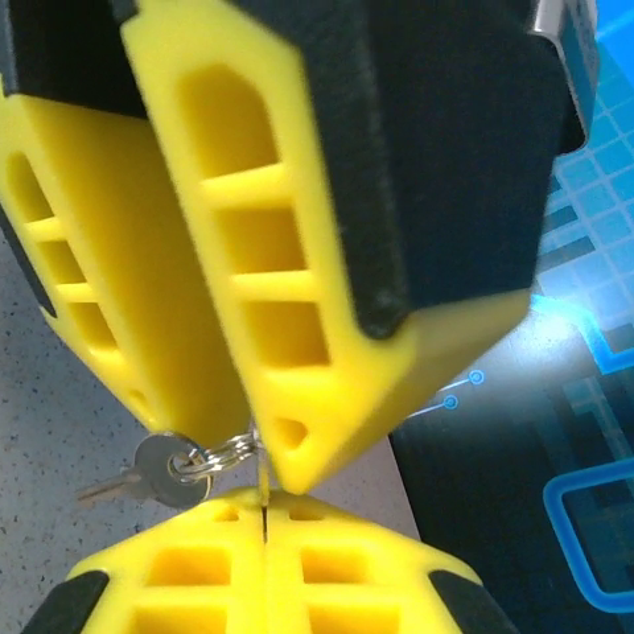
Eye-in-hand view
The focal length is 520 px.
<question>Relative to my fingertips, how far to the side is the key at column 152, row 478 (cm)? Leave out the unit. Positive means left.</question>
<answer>1.9</answer>
